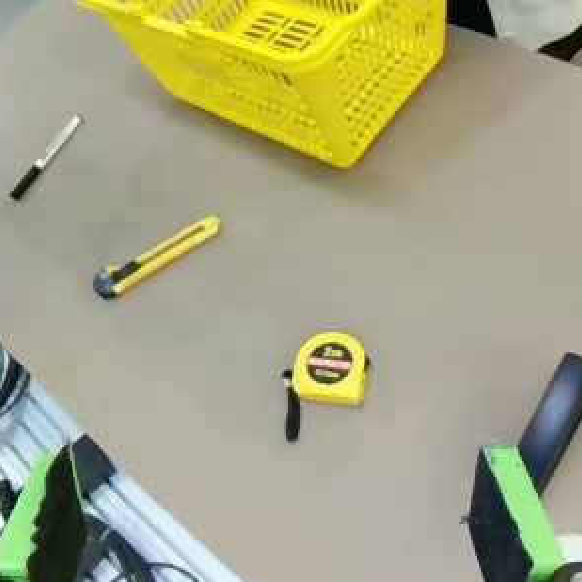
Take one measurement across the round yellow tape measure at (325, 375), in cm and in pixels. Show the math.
Real span ~ 7.4 cm
Edges: (288, 396), (365, 353)
Span in pixels = sqrt((365 - 288)**2 + (396 - 353)**2) = 88 px
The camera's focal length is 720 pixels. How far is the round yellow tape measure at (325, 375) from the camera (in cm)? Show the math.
Distance from the camera = focal length * real span / span in pixels = 720 * 7.4 / 88 = 60.5 cm
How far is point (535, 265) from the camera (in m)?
0.599
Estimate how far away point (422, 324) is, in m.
0.603
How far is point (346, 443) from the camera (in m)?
0.564
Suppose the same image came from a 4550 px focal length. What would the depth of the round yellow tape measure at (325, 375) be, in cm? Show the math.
Distance from the camera = focal length * real span / span in pixels = 4550 * 7.4 / 88 = 382.6 cm
